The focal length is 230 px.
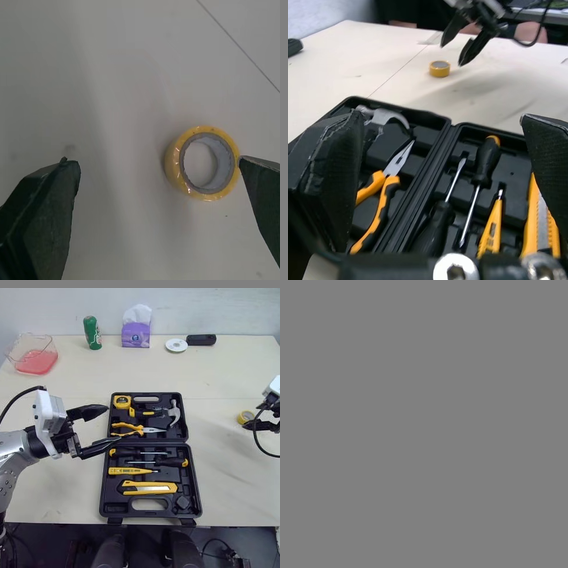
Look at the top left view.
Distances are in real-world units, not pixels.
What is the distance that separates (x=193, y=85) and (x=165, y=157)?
53 millimetres

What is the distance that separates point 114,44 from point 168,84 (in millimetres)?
42

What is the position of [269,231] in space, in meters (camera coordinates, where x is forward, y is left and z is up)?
(0.076, -0.044, -0.031)

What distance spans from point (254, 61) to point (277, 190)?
129 millimetres

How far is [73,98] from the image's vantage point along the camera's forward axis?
0.133m

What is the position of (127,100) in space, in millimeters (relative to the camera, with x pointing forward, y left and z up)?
(140, 7, 24)

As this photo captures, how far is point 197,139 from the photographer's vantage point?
0.136 meters

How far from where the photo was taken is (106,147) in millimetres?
131

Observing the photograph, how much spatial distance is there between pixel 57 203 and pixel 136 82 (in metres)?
0.093

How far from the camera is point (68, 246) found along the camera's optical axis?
8.1cm

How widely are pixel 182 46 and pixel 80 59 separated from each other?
69 mm

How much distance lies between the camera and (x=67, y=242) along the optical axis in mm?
80

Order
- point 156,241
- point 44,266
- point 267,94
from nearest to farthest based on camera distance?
1. point 44,266
2. point 156,241
3. point 267,94

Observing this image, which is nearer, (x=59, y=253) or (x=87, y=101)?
(x=59, y=253)

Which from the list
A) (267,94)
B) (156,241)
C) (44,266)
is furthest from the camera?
(267,94)

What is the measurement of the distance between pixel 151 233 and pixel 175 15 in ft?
0.478

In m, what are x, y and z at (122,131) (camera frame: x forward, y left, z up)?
(0.135, 0.010, 0.005)

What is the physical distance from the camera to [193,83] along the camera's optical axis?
15.3 centimetres

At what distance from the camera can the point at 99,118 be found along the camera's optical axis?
13.4 centimetres

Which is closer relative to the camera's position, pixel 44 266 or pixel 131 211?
pixel 44 266

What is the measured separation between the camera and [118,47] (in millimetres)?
146

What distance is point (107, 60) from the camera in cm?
14.2
